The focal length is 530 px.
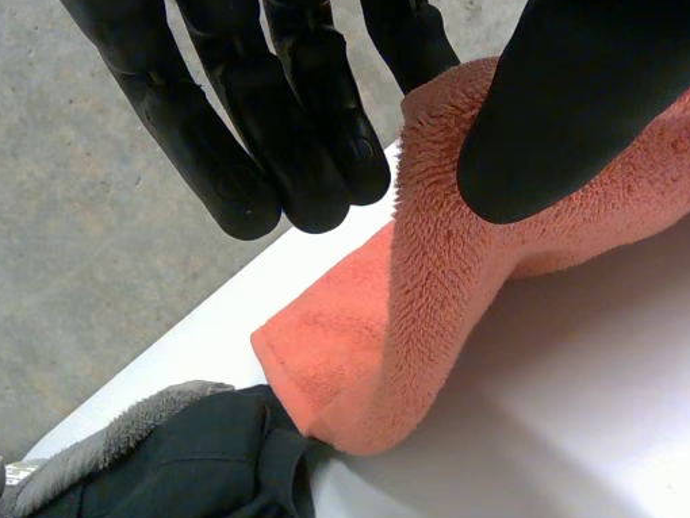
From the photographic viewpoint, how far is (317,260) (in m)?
0.54

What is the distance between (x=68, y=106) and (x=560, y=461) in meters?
0.54

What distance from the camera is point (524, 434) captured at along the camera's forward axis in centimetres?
23.6

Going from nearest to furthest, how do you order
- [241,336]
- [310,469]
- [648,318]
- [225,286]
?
[648,318] < [310,469] < [241,336] < [225,286]

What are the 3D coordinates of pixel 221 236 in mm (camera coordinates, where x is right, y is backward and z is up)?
(-144, -631, 28)

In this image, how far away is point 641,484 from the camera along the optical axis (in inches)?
7.55

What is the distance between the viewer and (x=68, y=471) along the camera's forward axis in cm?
30.3

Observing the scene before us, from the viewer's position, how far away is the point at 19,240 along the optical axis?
0.56m

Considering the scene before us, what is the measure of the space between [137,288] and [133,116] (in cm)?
19.0

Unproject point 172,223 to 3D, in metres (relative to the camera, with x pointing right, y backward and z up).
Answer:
(-0.193, -0.608, 0.040)

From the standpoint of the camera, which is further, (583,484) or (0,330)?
(0,330)

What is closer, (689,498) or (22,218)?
(689,498)

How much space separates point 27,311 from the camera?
578mm

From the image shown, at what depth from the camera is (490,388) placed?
0.875ft

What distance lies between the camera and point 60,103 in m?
0.54

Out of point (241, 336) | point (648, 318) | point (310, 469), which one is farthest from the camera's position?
point (241, 336)

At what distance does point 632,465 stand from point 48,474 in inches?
11.55

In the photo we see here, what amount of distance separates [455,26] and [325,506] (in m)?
0.60

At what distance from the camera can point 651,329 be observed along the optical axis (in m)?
0.23

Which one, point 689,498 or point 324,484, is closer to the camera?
point 689,498

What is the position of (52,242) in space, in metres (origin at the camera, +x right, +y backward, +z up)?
(-0.305, -0.569, 0.017)

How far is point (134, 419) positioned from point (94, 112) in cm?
36.6

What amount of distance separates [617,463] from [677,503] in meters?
0.03
